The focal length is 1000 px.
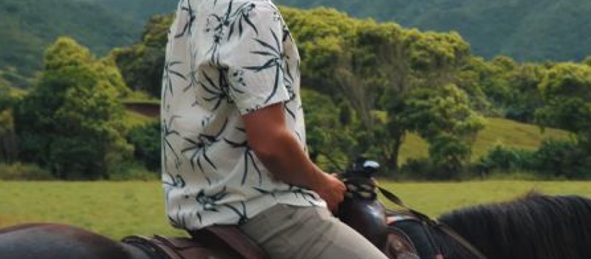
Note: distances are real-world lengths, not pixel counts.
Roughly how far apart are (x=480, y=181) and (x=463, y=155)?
363cm

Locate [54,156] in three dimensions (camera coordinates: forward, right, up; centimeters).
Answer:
(4851, -1111, -123)

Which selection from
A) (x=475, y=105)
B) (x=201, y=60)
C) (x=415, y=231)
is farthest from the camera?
(x=475, y=105)

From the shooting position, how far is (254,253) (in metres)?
3.21

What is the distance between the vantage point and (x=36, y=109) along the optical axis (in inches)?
1966

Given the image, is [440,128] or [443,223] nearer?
[443,223]

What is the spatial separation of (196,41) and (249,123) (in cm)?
32

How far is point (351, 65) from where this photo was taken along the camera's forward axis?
169 feet

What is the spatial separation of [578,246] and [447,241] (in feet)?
2.01

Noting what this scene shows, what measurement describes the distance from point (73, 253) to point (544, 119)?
49464mm

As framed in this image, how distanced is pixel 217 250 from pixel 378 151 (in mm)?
46306

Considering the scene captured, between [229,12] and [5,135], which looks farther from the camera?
[5,135]

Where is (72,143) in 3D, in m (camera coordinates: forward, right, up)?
(48.58, -10.35, -0.62)

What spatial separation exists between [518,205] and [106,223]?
20.3 meters

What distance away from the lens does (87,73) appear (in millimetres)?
52010

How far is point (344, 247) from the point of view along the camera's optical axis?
10.4 ft

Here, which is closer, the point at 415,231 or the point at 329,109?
the point at 415,231

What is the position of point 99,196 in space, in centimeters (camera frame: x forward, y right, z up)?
(3265, -610, -209)

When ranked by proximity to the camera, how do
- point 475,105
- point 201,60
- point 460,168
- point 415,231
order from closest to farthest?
point 201,60 → point 415,231 → point 460,168 → point 475,105

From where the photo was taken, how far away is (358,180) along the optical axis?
355 centimetres

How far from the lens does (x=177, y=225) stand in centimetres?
335

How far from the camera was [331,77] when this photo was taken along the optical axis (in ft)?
168

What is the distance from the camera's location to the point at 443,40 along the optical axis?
52.2m
